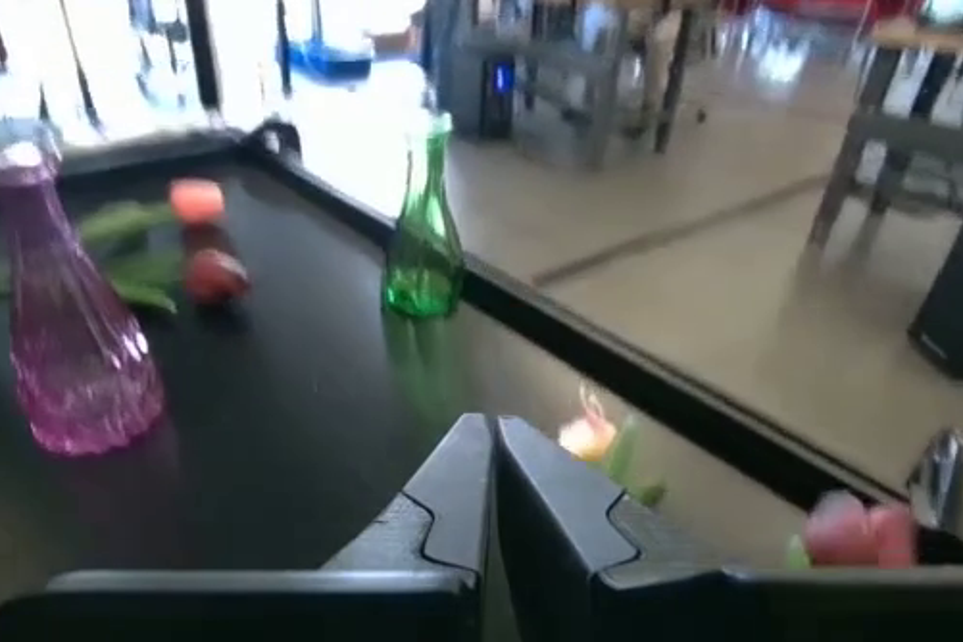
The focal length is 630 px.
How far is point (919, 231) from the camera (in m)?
2.502
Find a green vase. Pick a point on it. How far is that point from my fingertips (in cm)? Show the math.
Where the fingertips would meet: at (504, 445), depth ≈ 10.9 cm
Green vase: at (423, 260), depth ≈ 40.8 cm
Ahead = object depth − fingertip depth = 40.8 − 10.9 = 29.9 cm
Right of the fingertips ≈ -2.4 cm
Down from the fingertips ≈ -7.0 cm
Straight-line distance = √(ahead² + right² + down²) = √(29.9² + (-2.4)² + (-7.0)²) = 30.8 cm
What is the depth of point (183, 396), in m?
0.315
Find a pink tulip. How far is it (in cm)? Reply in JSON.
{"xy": [856, 537], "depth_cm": 24.1}
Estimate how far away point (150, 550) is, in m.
0.244
